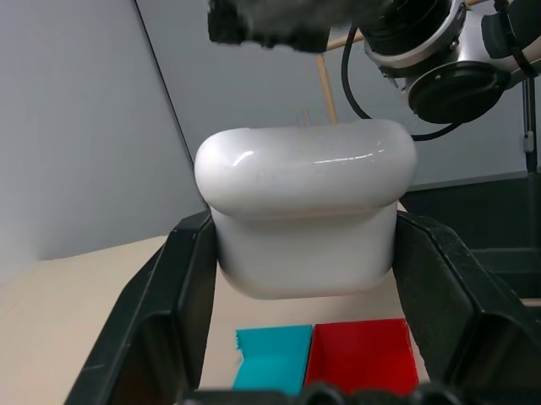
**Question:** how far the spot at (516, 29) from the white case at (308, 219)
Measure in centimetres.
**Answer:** 25.7 centimetres.

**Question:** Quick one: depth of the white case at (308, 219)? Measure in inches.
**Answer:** 3.2 inches.

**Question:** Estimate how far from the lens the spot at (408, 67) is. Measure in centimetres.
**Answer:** 24.8 centimetres.

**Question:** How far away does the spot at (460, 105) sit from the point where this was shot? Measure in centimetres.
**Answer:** 26.2 centimetres.

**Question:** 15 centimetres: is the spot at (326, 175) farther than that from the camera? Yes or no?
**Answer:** No.

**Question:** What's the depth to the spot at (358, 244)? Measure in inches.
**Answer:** 3.3 inches.

